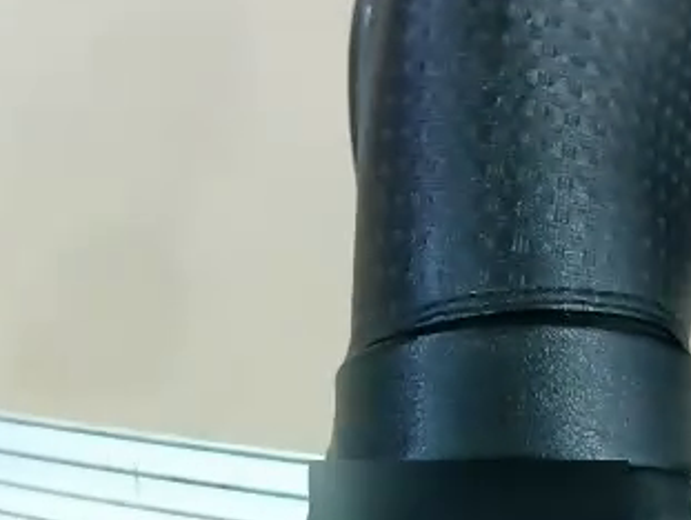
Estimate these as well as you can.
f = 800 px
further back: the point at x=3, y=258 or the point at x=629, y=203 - the point at x=3, y=258
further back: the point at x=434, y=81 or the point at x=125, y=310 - the point at x=125, y=310
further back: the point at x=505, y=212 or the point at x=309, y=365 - the point at x=309, y=365
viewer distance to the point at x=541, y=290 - 0.113 meters
